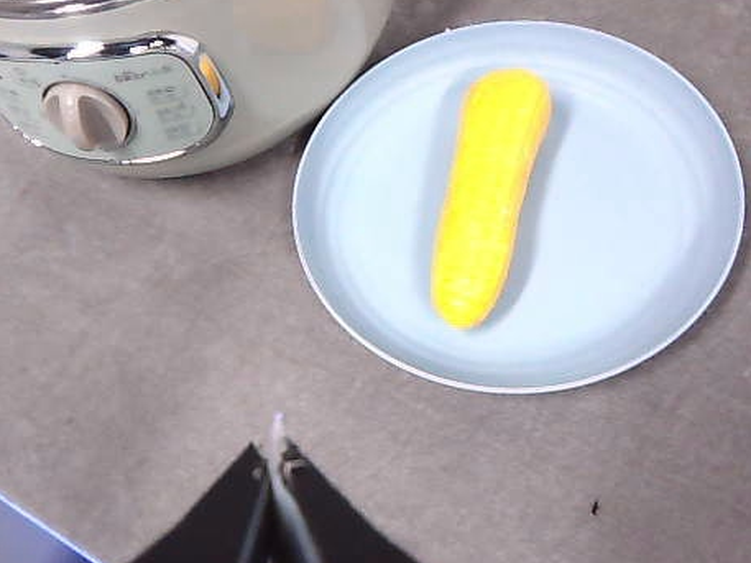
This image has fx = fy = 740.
**How far is the steamer near column 276, row 40 located from the plate near column 646, row 204? Measure in millimeters.**
190 millimetres

**Tell me the width of the corn in the real world. Measure in millimeters.**
My estimate is 34 millimetres.

